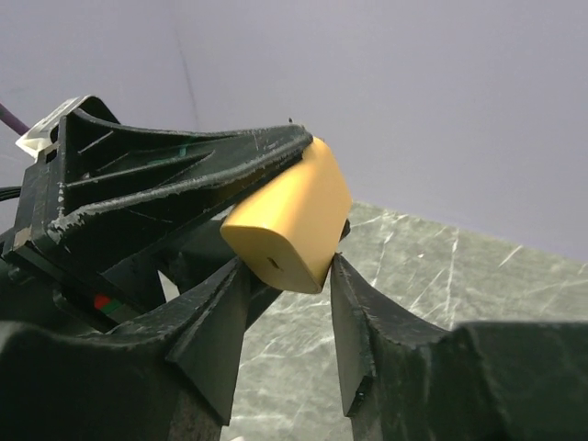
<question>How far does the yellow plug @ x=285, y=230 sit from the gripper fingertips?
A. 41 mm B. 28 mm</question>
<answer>A</answer>
